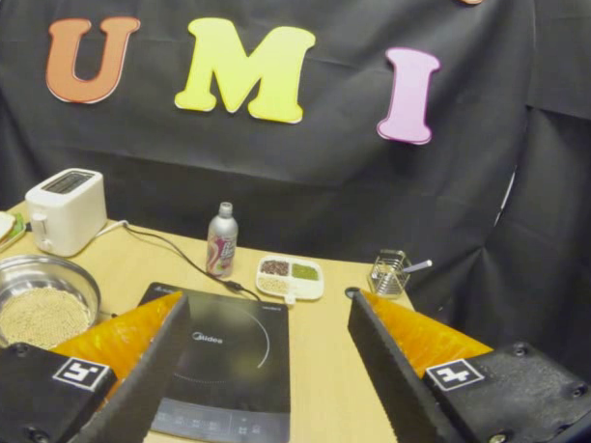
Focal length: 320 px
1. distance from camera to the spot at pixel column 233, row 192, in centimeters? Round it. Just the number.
90
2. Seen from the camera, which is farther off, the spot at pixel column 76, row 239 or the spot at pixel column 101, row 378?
spot at pixel column 76, row 239
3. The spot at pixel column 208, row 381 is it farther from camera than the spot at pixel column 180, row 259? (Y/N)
N.
